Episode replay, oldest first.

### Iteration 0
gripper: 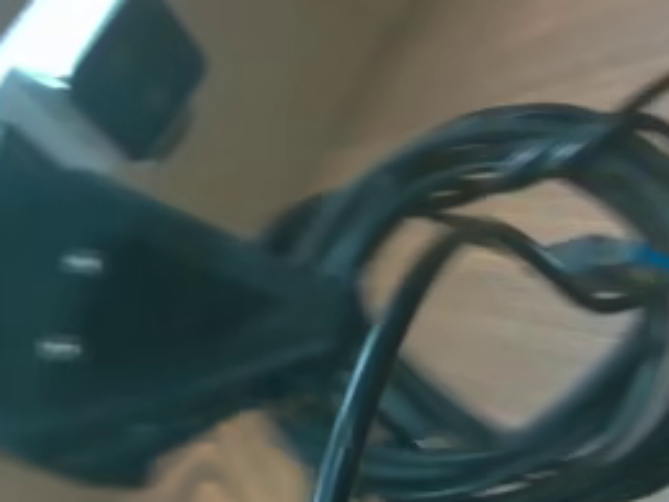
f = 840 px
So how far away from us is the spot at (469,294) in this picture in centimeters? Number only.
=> 47.4
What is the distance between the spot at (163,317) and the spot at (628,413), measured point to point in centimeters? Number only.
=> 9.8

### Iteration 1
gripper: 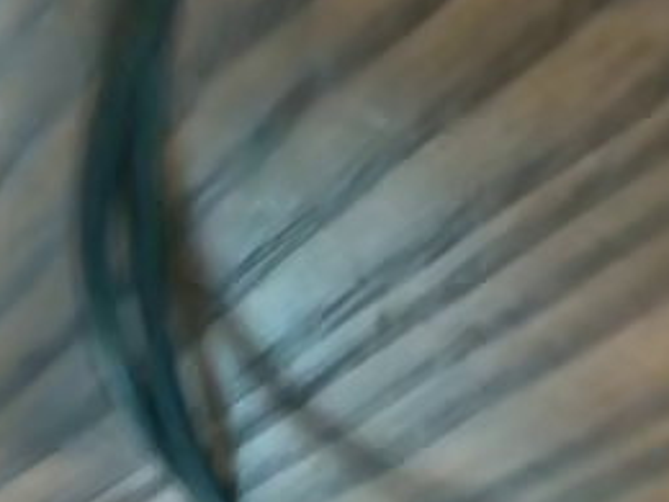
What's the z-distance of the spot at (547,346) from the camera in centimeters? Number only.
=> 9.0
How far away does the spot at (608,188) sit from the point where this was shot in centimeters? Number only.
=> 7.8

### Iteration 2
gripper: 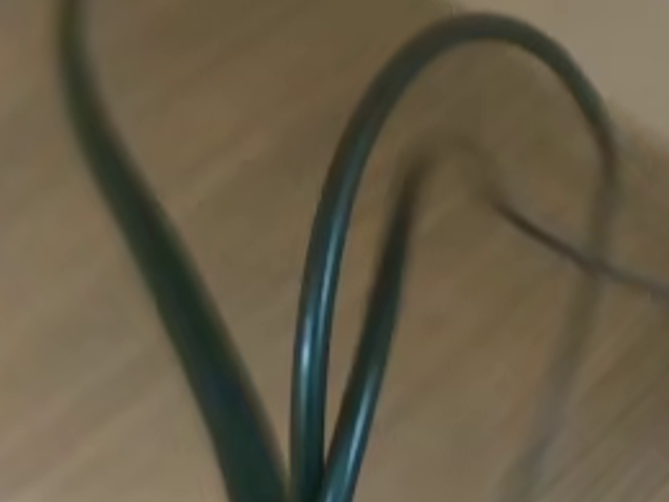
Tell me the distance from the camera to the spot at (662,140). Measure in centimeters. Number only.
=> 41.4
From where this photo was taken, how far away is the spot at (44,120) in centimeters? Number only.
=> 43.2
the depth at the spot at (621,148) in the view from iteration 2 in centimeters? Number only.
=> 41.5
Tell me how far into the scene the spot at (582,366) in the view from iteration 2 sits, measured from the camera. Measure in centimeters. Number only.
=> 36.3
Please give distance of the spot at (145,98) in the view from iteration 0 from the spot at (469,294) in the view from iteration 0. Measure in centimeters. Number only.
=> 27.8
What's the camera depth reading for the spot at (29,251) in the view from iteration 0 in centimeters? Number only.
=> 18.9
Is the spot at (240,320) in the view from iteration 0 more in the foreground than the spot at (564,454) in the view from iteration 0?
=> nope
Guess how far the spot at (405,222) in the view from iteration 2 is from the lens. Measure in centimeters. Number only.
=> 39.9
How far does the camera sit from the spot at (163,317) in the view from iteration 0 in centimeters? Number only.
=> 18.4
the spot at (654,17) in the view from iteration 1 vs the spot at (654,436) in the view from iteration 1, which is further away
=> spot at (654,436) in the view from iteration 1
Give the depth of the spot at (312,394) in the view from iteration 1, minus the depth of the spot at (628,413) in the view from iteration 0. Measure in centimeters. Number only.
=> -5.8
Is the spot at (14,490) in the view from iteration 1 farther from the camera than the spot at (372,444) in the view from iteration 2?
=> nope
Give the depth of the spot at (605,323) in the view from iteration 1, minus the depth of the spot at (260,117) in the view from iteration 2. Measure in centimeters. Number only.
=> -34.2
